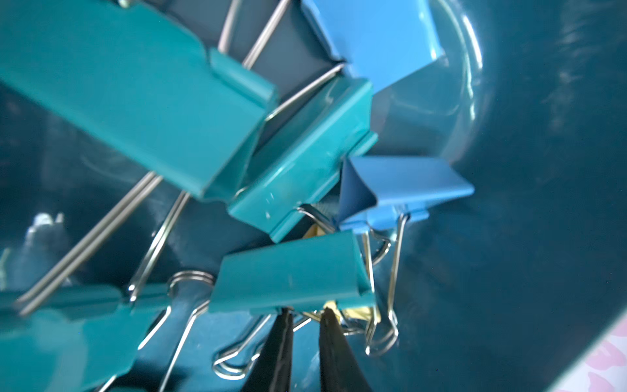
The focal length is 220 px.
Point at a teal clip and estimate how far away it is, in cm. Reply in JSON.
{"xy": [292, 174], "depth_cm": 6.5}
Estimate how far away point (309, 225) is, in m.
0.094
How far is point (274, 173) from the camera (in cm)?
6.2
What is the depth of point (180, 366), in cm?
9.8
